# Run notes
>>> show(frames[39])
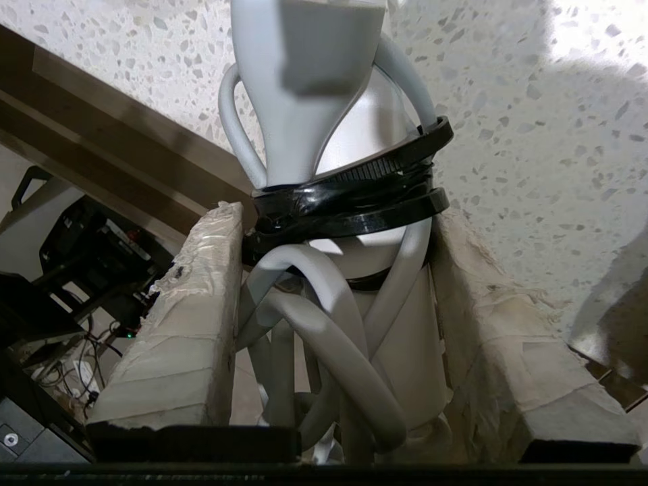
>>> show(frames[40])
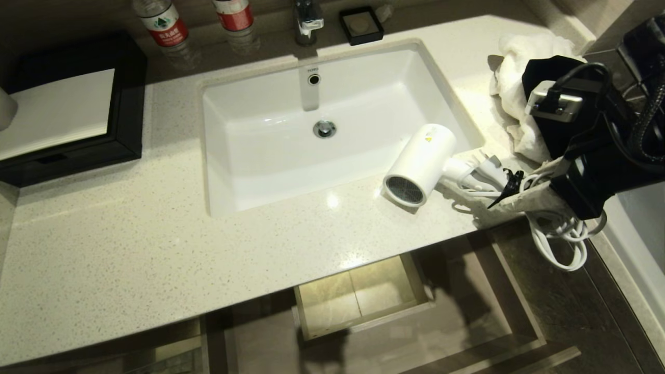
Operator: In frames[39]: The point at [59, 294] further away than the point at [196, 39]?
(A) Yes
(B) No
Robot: A
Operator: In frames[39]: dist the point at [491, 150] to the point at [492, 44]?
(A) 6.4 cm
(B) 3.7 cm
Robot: B
